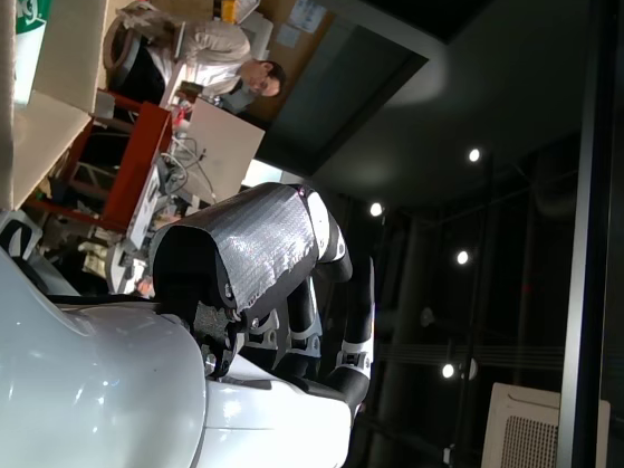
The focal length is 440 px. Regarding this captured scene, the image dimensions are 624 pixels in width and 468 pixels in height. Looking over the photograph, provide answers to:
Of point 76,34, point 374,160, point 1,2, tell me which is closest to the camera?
point 1,2

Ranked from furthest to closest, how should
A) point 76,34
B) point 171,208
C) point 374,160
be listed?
point 374,160, point 171,208, point 76,34

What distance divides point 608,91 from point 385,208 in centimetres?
454.7

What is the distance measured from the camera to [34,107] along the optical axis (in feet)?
1.412

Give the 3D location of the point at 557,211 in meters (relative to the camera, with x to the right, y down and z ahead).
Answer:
(1.821, -0.164, 3.284)

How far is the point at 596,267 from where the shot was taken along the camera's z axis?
0.579 m

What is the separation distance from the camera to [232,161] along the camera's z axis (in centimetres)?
195.1

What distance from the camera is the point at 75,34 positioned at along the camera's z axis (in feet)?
1.376

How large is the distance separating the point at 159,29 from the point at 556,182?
9.749 ft

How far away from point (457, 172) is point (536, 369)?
79.45 inches

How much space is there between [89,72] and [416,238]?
4509 millimetres

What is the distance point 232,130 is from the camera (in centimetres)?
189.5

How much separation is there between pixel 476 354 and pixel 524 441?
38.03 inches

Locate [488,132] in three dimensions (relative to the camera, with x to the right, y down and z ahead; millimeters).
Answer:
(1495, -861, 3771)

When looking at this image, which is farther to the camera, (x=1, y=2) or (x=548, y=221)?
(x=548, y=221)

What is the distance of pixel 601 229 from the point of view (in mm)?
598

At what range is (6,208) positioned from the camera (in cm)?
32.7

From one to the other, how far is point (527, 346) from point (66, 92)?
3.308 m

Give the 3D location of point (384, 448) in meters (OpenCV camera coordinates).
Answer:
(0.666, 1.972, 3.949)

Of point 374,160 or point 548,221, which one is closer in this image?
point 548,221

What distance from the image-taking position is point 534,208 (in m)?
3.490

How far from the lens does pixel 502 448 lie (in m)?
2.625
